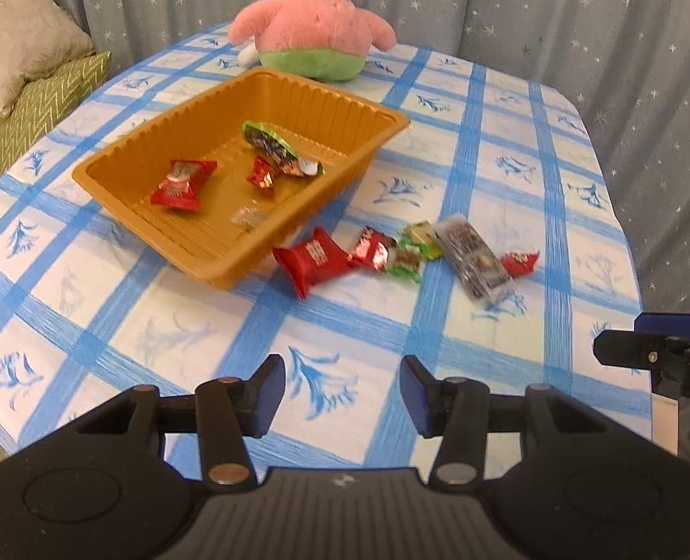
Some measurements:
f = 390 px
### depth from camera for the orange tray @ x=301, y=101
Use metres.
0.419

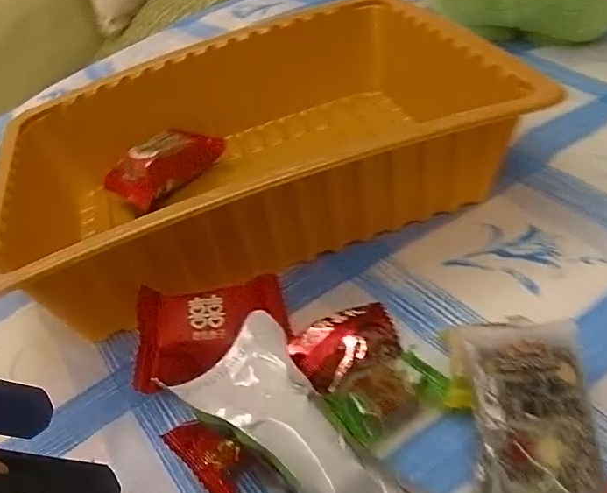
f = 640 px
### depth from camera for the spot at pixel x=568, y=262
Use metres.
0.279

